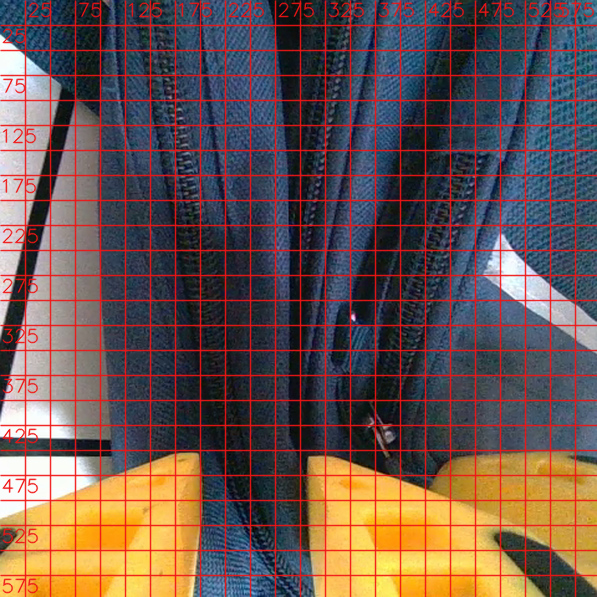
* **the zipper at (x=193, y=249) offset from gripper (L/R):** Left by 1.2 cm.
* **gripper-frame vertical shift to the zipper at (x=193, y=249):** Up by 4.0 cm.
